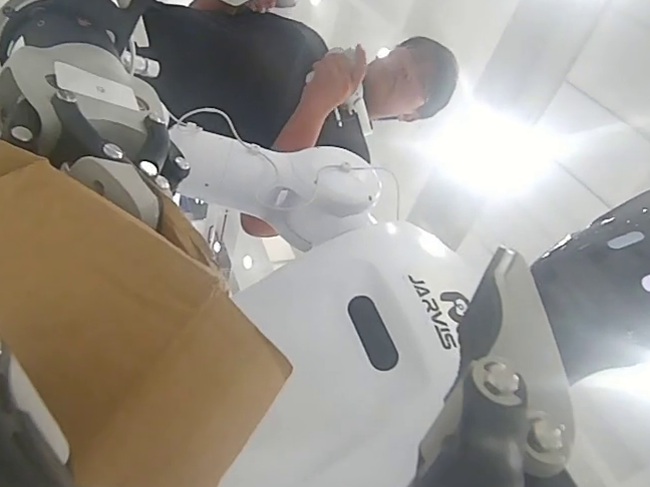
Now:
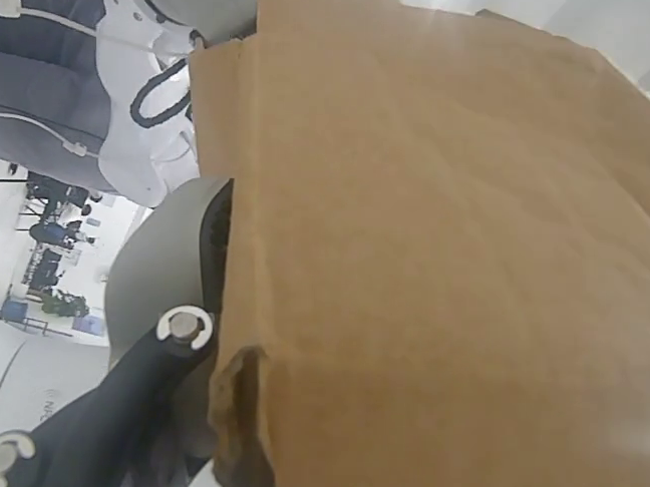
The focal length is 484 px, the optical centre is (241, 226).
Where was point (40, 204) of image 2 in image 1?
hidden
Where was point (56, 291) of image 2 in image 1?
hidden
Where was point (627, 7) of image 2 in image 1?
out of view
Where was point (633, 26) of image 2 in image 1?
out of view
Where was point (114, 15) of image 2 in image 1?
hidden
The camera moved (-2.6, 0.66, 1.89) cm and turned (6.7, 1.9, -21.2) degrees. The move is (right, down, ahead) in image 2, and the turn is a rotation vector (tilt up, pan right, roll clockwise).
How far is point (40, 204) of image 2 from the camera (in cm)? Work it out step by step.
In image 1: hidden, so can't triangulate
Estimated depth ≈ 545.5 cm
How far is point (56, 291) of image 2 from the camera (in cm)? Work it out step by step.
In image 1: hidden, so can't triangulate
Estimated depth ≈ 531.0 cm
